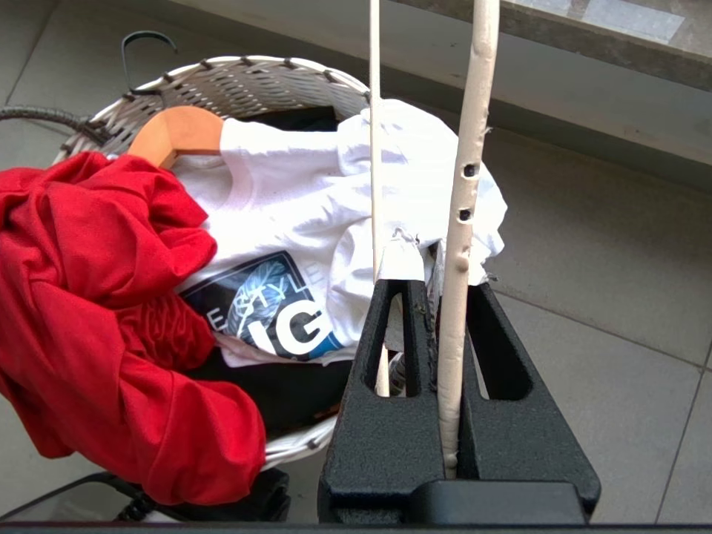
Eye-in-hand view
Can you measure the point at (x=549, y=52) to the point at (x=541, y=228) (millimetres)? 261 millimetres
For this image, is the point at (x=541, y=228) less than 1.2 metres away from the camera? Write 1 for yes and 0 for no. 1
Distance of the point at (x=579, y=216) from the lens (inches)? 26.3 inches
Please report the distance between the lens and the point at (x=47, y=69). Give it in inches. 34.6 inches
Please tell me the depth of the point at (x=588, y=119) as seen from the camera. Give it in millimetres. 593 millimetres
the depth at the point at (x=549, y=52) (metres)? 0.491 metres
